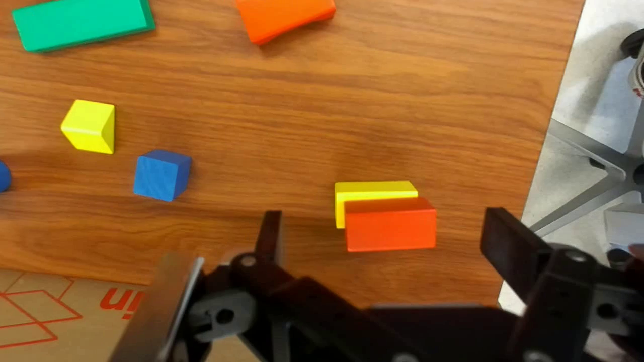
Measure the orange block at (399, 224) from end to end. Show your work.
Real span ≈ 6.3 cm
Edges: (346, 227), (435, 222)
Span in pixels = sqrt((435 - 346)^2 + (227 - 222)^2) = 89 px
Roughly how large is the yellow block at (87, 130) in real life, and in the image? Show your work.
Real span ≈ 3.8 cm
Edges: (85, 149), (92, 101)
Span in pixels = sqrt((92 - 85)^2 + (149 - 101)^2) = 49 px
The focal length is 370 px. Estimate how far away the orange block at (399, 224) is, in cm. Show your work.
Depth = focal length * real span / span in pixels = 370 * 6.3 / 89 = 26.2 cm
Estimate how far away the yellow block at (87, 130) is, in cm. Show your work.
Depth = focal length * real span / span in pixels = 370 * 3.8 / 49 = 28.7 cm
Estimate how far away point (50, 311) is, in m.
0.29
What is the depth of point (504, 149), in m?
0.30
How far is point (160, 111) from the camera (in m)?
0.30
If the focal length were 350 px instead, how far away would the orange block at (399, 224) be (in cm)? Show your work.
Depth = focal length * real span / span in pixels = 350 * 6.3 / 89 = 24.8 cm
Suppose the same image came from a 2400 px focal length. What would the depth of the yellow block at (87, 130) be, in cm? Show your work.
Depth = focal length * real span / span in pixels = 2400 * 3.8 / 49 = 186.1 cm
